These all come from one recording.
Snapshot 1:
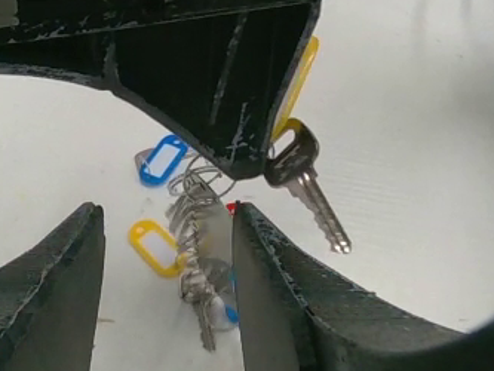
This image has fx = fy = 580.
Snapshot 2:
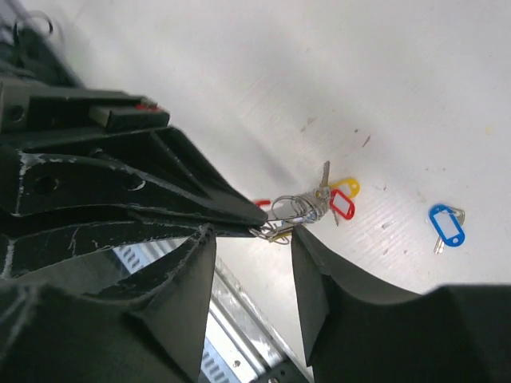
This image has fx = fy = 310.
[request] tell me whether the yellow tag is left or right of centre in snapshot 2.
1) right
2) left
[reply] 1
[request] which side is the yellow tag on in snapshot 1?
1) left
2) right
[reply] 1
